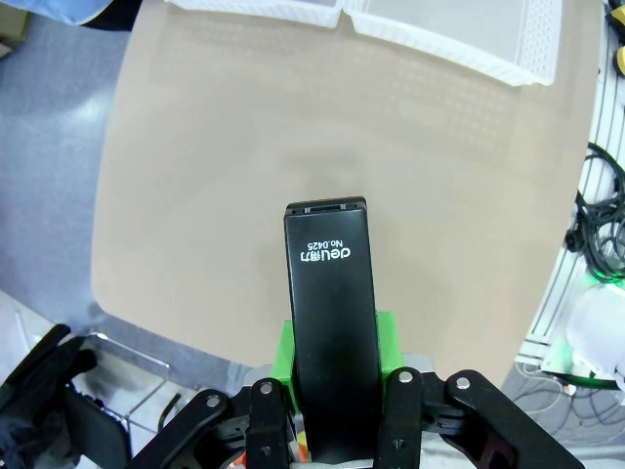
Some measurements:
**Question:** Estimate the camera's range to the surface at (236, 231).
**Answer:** 40.4 cm.

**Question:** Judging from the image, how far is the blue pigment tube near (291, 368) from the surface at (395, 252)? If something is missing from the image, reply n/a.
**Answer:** n/a

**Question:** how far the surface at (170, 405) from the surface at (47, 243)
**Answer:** 104.6 cm.

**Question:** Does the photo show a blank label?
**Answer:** No.

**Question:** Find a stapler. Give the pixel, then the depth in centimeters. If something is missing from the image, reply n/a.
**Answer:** (330, 332), 11.4 cm

